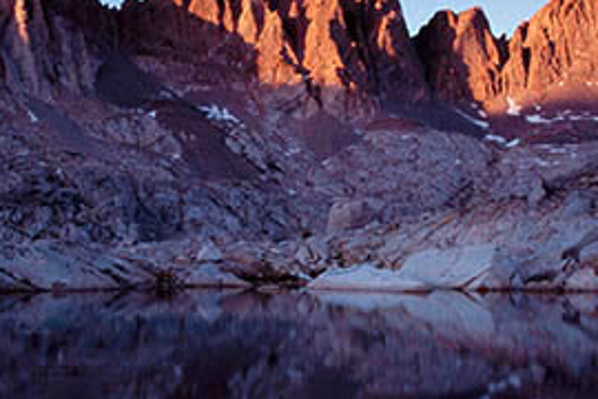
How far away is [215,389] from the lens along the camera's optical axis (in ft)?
52.3

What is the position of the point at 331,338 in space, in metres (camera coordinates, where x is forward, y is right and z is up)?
(26.54, 1.11, -4.96)

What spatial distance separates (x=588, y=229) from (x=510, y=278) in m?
6.45

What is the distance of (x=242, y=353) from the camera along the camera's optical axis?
21.9 metres

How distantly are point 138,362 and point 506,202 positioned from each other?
52087mm

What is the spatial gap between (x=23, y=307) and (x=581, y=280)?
39.6 m

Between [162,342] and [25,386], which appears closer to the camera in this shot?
[25,386]

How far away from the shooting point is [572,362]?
66.9 feet

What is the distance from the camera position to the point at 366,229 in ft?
256

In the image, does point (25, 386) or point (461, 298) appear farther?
point (461, 298)

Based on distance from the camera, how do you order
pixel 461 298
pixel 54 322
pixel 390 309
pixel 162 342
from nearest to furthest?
pixel 162 342 < pixel 54 322 < pixel 390 309 < pixel 461 298

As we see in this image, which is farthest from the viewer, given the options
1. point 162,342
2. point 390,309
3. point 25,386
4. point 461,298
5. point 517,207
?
point 517,207

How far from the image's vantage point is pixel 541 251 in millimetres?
59757

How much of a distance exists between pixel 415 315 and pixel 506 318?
424cm

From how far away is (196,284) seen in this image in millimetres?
70558

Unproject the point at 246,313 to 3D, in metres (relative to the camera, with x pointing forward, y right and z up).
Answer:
(38.31, -2.72, -5.94)

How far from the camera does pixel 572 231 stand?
2318 inches

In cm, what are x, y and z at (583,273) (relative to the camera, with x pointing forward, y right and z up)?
(5704, 2062, -561)

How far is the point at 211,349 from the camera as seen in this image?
2303 cm

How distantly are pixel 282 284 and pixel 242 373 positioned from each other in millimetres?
54843

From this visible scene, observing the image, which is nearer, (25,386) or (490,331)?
(25,386)

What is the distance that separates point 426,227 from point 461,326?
4068cm

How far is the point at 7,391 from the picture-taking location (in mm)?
14919
